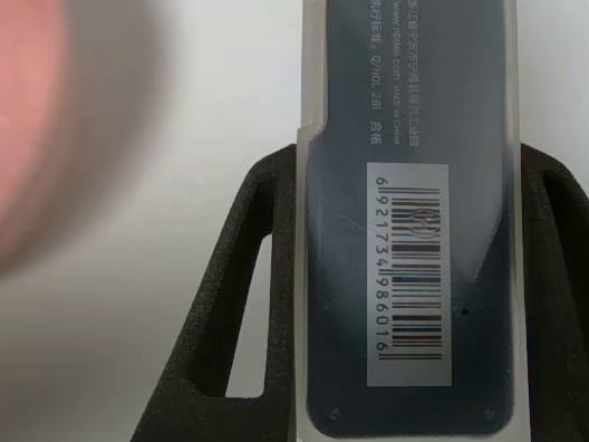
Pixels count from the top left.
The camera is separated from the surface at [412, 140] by 4.2 in.
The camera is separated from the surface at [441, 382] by 4.1 in.
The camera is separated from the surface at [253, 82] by 11.1 in.
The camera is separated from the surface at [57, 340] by 10.2 in.
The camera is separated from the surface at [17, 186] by 7.8 in.
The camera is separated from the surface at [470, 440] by 4.1 in.
